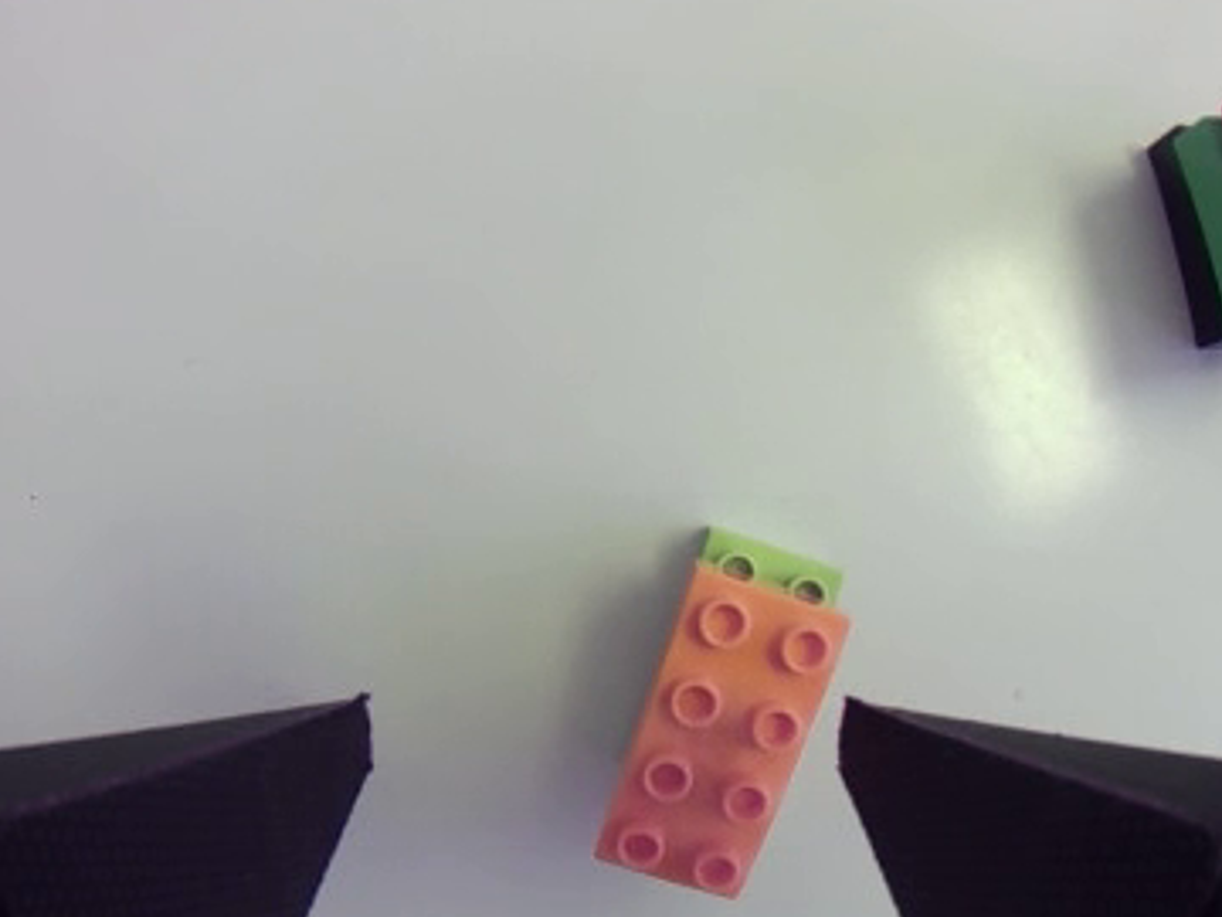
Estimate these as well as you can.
### The orange brick — how wide is it in reality? A rough figure will do. Spell it out.
thirty millimetres

